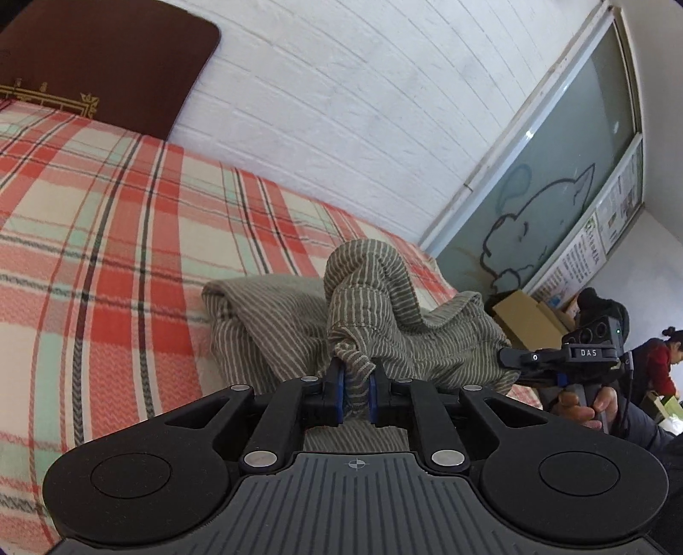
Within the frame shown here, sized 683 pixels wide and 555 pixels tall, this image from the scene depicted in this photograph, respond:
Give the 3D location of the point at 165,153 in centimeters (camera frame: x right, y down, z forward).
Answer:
(-31.9, -23.1, 43.9)

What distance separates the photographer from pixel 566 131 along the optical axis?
3.033 feet

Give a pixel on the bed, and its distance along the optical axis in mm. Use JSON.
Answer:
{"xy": [106, 256], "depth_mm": 225}

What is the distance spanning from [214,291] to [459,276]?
3.657 feet

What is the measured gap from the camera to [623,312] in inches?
52.31

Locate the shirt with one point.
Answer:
[278,316]

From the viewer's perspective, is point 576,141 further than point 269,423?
Yes

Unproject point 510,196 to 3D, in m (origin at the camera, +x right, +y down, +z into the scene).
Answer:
(0.569, -0.340, 1.030)

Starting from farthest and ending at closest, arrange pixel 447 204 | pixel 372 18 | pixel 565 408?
pixel 447 204
pixel 372 18
pixel 565 408

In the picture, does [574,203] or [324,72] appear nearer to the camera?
[324,72]

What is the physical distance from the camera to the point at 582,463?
0.050 m

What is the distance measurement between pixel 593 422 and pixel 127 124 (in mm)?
837

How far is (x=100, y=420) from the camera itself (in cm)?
13.3

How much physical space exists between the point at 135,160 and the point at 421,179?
72.6 cm

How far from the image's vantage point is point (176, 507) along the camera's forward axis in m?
0.043

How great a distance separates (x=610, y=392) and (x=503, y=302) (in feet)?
3.169

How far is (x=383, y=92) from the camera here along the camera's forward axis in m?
0.631

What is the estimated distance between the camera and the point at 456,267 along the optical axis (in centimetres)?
117.2

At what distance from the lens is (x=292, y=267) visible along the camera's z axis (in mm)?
425
